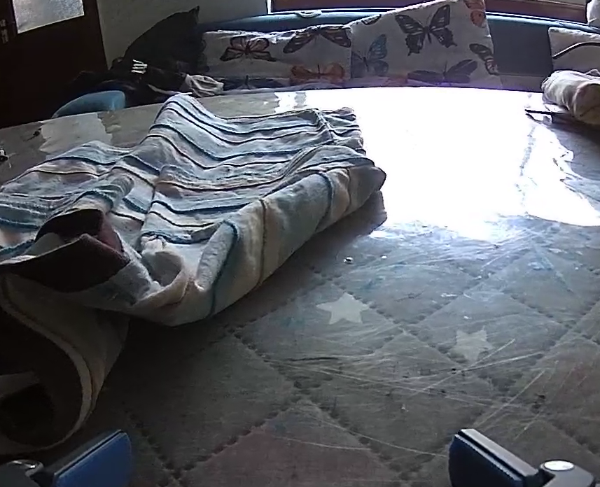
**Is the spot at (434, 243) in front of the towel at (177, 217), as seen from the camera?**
Yes

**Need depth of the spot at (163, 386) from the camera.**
19.4 centimeters

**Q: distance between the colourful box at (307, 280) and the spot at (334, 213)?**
I can't spot any colourful box.

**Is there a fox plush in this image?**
No

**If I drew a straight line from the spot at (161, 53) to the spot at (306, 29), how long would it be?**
58.5 centimeters

